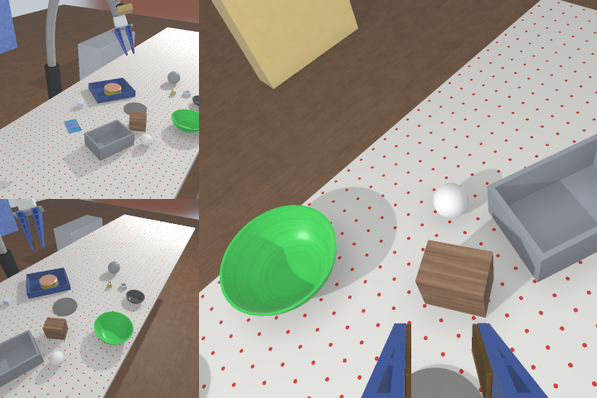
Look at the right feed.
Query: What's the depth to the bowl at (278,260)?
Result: 50.0 centimetres
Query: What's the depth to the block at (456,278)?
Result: 37.5 centimetres
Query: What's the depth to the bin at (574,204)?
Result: 45.7 centimetres
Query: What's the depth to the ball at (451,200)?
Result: 45.4 centimetres
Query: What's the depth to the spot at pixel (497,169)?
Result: 51.3 centimetres
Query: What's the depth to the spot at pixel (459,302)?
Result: 39.3 centimetres
